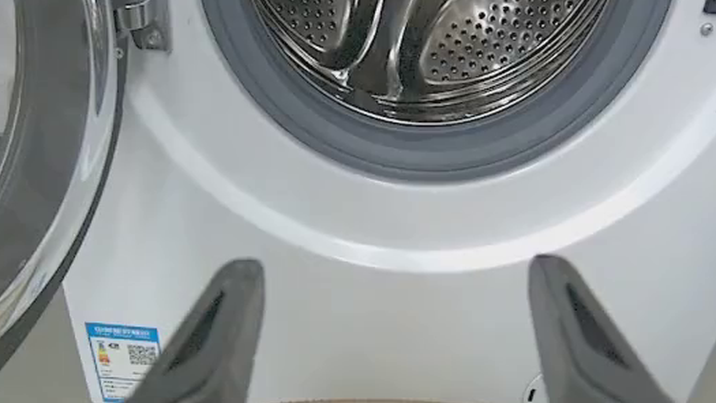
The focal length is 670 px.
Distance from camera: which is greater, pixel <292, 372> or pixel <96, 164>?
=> Pixel <292, 372>.
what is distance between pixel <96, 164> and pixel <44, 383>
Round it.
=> 50 cm.
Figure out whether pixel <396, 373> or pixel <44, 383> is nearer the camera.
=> Pixel <396, 373>.
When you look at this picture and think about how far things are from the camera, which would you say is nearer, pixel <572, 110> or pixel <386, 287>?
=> Pixel <572, 110>.
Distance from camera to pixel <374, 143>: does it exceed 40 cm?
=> Yes.
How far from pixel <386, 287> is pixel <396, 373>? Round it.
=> 10 cm.
